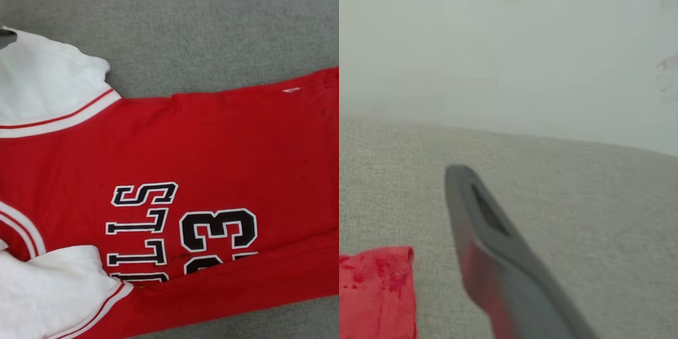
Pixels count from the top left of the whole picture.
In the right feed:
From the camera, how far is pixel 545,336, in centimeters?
Its depth is about 7.4 centimeters.
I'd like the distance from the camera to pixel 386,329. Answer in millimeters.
Roughly 196 millimeters from the viewpoint.
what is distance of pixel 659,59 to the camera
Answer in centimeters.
Depth: 58.8 centimeters.
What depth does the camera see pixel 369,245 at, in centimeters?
Approximately 24.0 centimeters.
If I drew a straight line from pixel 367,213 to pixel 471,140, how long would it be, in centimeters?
14.1 centimeters or so.
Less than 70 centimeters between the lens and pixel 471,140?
Yes
